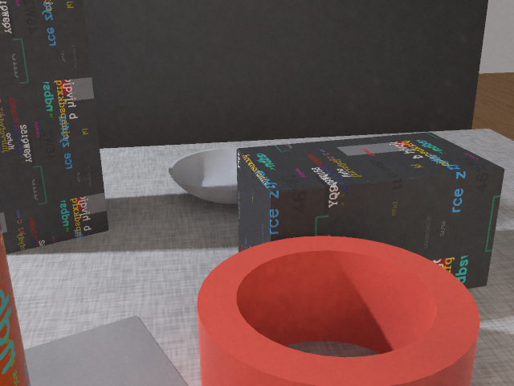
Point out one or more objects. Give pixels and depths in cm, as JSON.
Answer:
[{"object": "box", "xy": [375, 197], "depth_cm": 28.4}]

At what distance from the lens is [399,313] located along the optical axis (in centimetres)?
25.1

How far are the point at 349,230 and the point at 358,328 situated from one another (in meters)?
0.048

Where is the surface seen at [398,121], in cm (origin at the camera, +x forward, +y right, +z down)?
(67.5, 16.6, -8.3)

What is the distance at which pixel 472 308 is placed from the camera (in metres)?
0.214

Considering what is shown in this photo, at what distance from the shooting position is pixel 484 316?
0.296 metres

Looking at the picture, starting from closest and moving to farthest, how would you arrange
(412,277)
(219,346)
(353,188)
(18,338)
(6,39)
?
(18,338)
(219,346)
(412,277)
(353,188)
(6,39)

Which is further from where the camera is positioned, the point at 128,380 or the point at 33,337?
the point at 33,337

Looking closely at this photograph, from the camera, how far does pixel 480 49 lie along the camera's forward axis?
65.8 centimetres

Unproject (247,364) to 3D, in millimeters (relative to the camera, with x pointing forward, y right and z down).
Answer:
(185, -3, 55)

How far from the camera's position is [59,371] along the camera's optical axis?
0.842 feet

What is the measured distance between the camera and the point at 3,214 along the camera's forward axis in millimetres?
355

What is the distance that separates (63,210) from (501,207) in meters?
0.311

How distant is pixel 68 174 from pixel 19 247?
55 millimetres

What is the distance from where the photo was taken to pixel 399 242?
297mm

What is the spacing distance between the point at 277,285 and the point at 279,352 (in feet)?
0.224

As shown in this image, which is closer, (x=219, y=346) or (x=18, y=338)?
(x=18, y=338)

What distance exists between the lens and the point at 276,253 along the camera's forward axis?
0.842 feet
